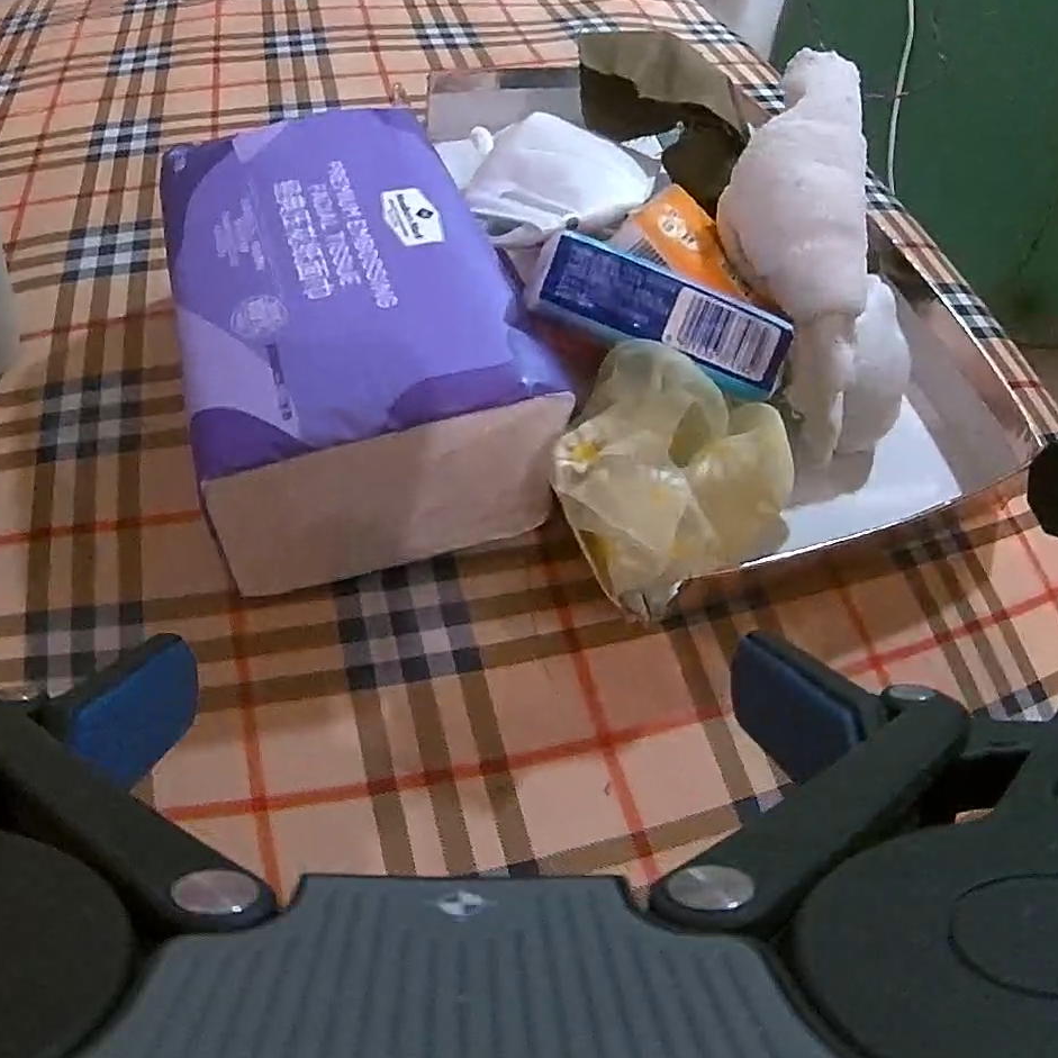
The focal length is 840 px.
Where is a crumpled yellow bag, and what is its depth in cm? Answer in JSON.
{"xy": [656, 475], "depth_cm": 20.9}
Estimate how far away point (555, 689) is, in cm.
23.6
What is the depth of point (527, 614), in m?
0.249
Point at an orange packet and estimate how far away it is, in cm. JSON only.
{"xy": [679, 237], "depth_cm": 27.7}
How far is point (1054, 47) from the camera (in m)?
0.635
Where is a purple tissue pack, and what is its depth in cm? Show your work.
Position in the image: (335, 310)
Edges: (183, 381), (520, 300)
Size in pixels = sqrt((520 - 183)^2 + (381 - 300)^2) = 347 px
Actual size ≈ 9.0 cm
Depth = focal length * actual size / size in pixels = 840 * 9.0 / 347 = 21.8 cm
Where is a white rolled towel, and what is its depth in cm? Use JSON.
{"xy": [802, 200], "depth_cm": 25.9}
